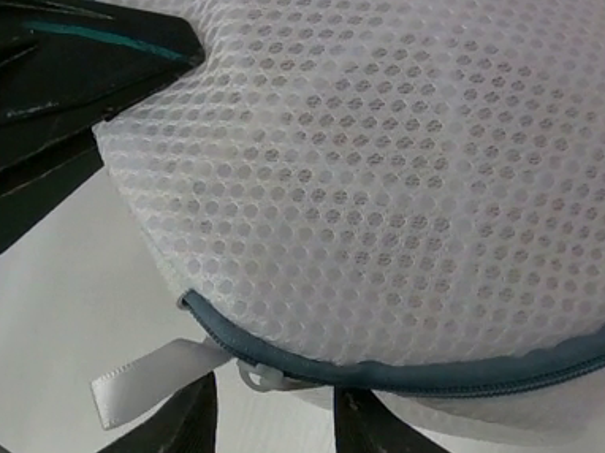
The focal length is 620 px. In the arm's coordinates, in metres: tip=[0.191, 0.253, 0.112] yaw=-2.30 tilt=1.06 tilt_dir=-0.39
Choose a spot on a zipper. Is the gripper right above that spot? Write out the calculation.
Zipper: at (537, 368)
Spot straight below the gripper: (411, 373)
Offset right in the image ≈ 0.060 m
Offset up in the image ≈ 0.004 m
Image right, in the arm's axes = (cos(yaw), sin(yaw)) = (cos(-2.30), sin(-2.30)) = (-0.666, -0.746)
Image up, in the arm's axes = (-sin(yaw), cos(yaw)) = (0.746, -0.666)
Move = offset right · image right + offset up · image up = 0.060 · (-0.666, -0.746) + 0.004 · (0.746, -0.666) = (-0.037, -0.047) m
Target = tip + move = (0.191, 0.253) + (-0.037, -0.047) = (0.154, 0.206) m
Length of the move = √((-0.037)² + (-0.047)²) = 0.060 m
Lined up (within 0.02 m)? 0.060 ≥ 0.02, so no
